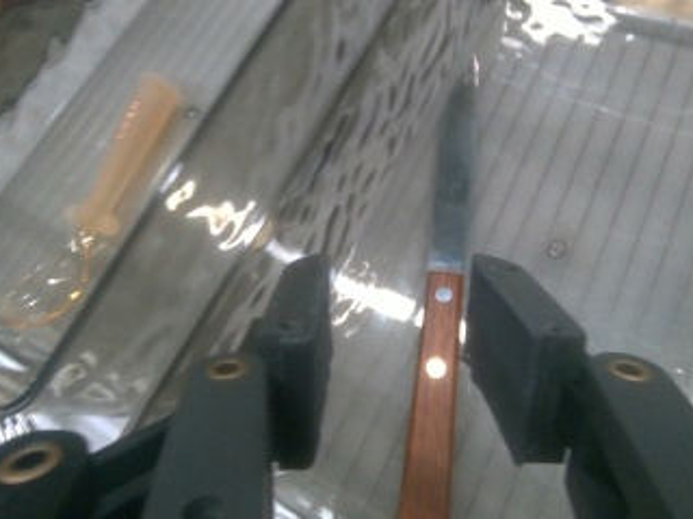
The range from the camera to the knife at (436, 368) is 167 mm.
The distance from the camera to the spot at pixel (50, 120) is 253 mm.
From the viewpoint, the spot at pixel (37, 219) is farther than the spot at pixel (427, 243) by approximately 39 mm.
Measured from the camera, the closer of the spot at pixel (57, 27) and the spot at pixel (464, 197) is the spot at pixel (464, 197).
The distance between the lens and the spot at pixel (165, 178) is 133 mm.
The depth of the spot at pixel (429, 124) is 212 mm.
